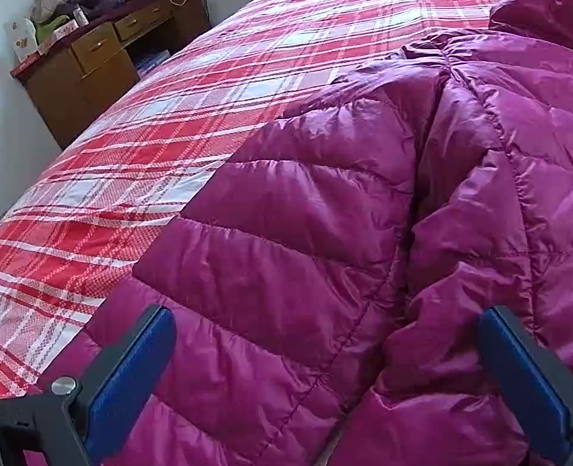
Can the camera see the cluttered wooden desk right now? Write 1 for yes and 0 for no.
1
